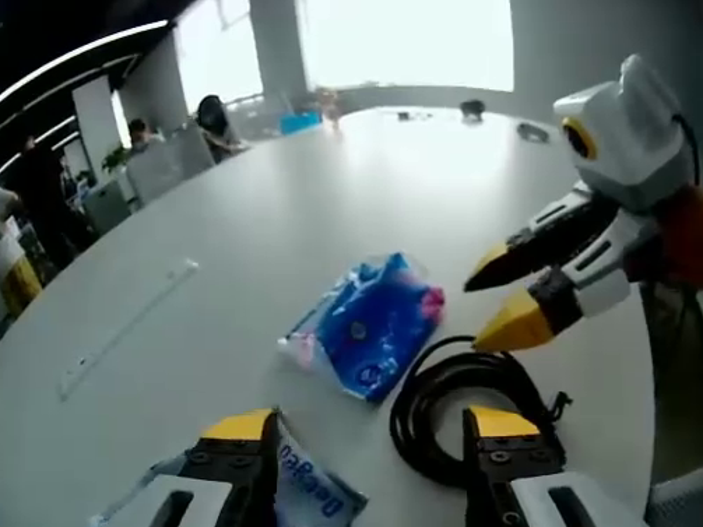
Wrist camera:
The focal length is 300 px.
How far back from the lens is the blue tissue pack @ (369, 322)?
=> 25.0 cm
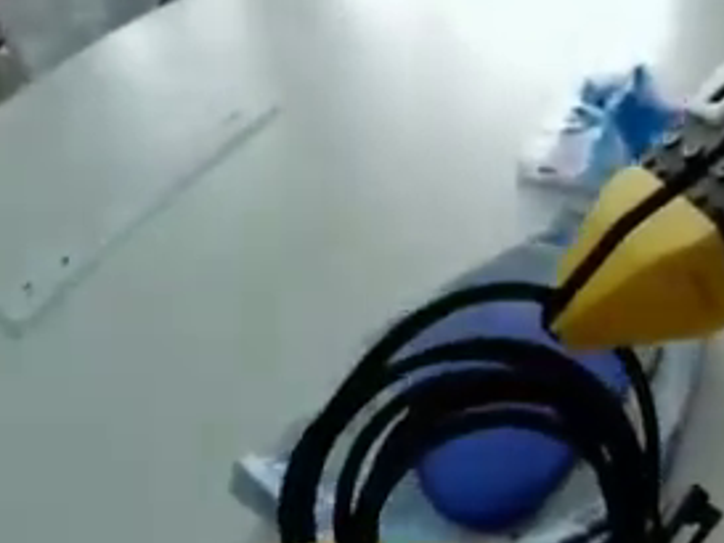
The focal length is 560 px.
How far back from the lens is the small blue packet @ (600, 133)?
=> 29.6 cm
